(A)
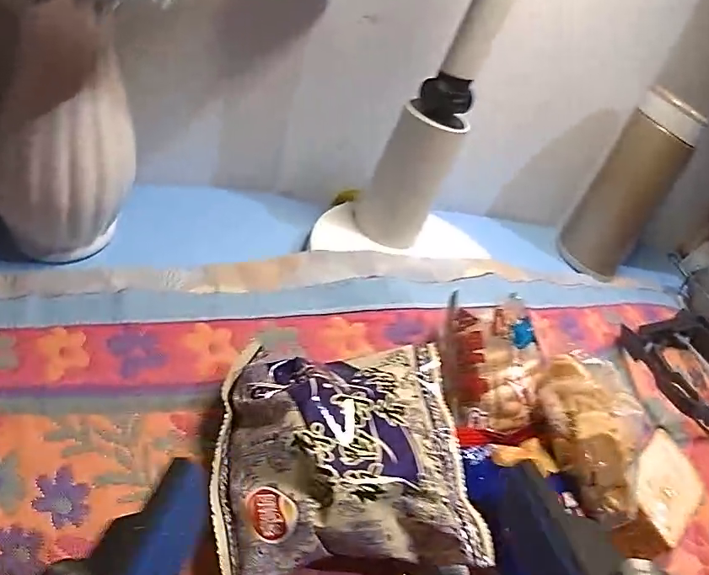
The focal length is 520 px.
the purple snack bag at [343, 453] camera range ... 7.4 in
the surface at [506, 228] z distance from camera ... 19.7 in
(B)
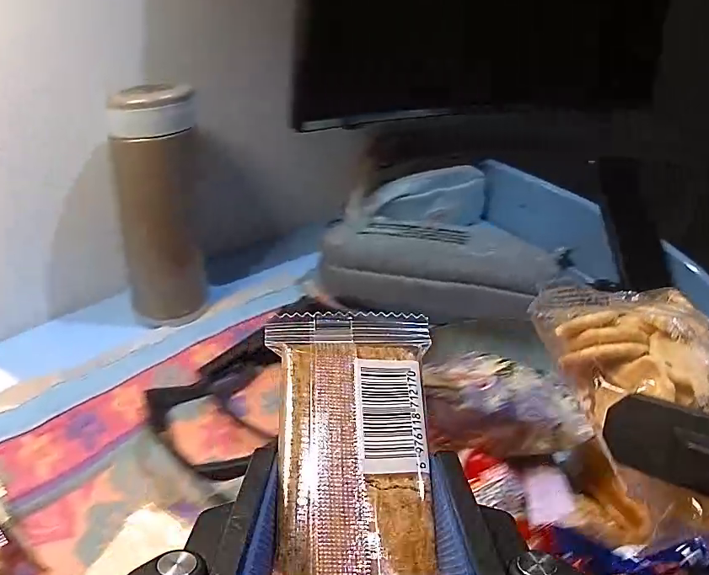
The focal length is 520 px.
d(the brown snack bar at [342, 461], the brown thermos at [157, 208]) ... 12.7 in
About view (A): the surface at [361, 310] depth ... 11.7 in
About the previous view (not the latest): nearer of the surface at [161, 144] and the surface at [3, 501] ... The surface at [3, 501]
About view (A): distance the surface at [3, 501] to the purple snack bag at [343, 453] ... 5.7 in
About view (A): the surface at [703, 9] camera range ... 14.8 in
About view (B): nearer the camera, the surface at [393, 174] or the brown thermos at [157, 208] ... The brown thermos at [157, 208]
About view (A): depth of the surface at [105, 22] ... 8.3 in
